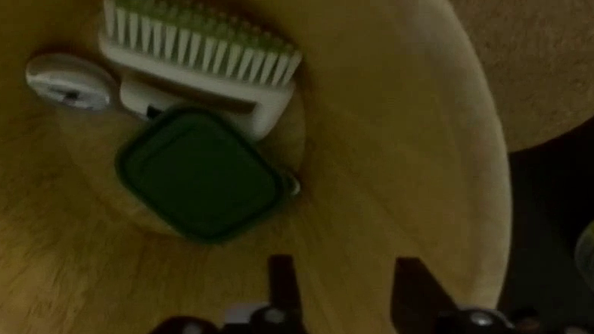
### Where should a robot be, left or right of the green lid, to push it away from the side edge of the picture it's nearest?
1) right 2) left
2) left

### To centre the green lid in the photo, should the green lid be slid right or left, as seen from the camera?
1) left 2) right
2) right

